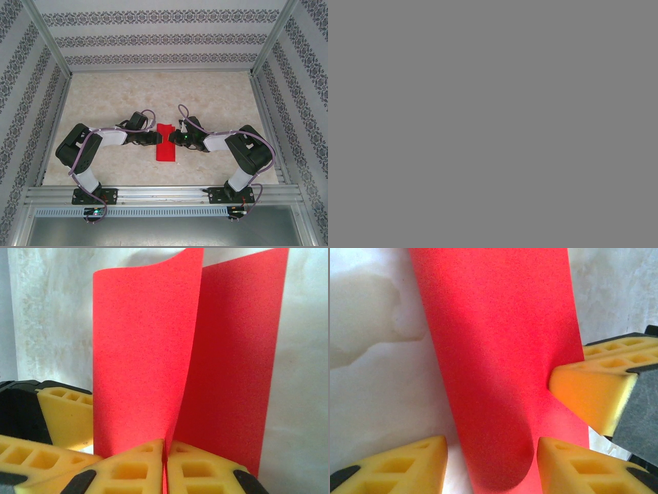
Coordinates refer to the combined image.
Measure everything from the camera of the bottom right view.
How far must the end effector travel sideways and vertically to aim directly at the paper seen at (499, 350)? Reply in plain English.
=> About 0.003 m right and 0.042 m up.
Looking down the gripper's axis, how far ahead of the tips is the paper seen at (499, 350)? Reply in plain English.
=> It's 0.014 m.
